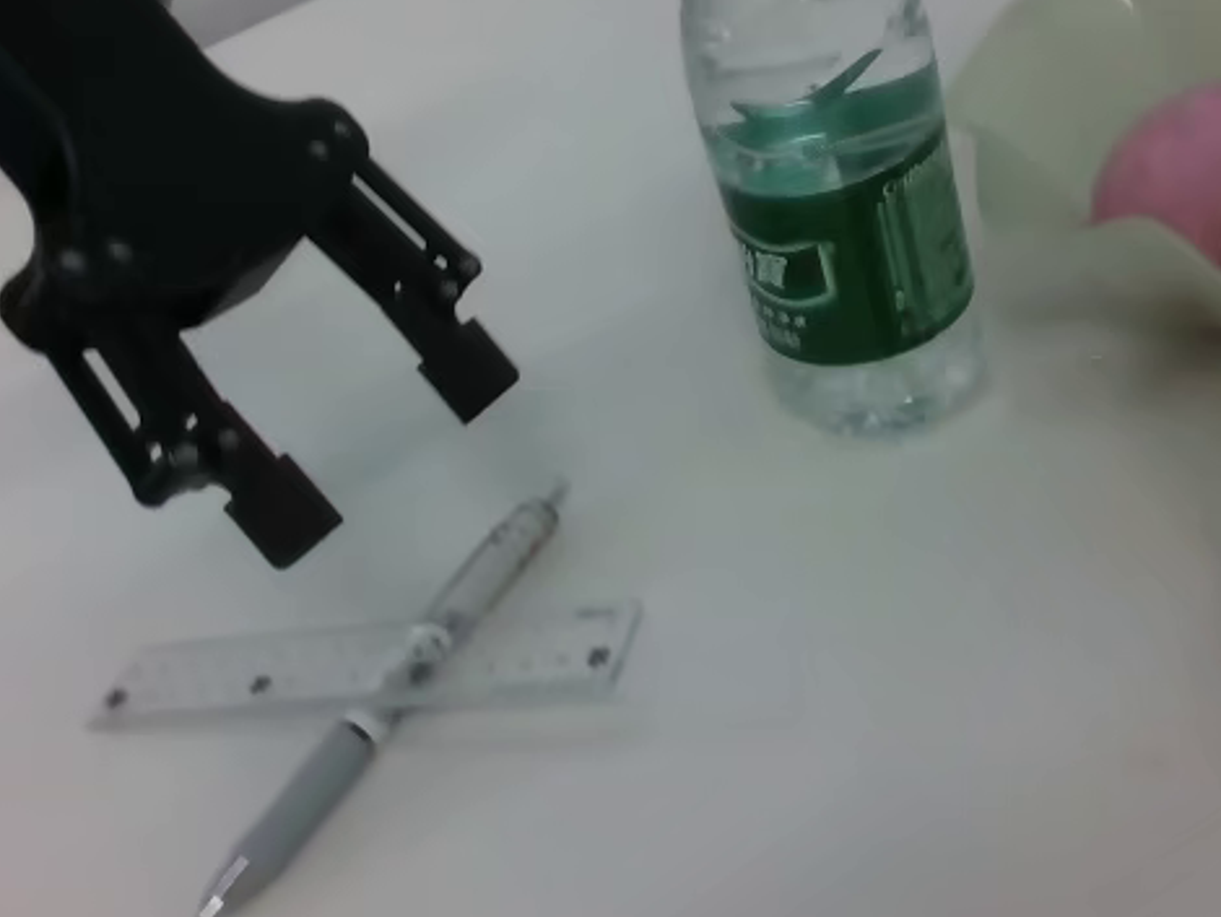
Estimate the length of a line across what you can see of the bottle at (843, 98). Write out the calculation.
Real size ~ 5.8 cm
Edges: (701, 127), (937, 80)
Size in the image = sqrt((937 - 701)**2 + (127 - 80)**2) = 241 px
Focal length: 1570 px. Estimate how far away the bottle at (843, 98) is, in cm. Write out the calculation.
Depth = focal length * real size / size in the image = 1570 * 5.8 / 241 = 37.8 cm
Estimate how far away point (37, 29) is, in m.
0.329
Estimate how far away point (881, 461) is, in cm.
42.4
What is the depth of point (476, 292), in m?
0.557
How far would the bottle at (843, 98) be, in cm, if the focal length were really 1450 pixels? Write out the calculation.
Depth = focal length * real size / size in the image = 1450 * 5.8 / 241 = 34.9 cm
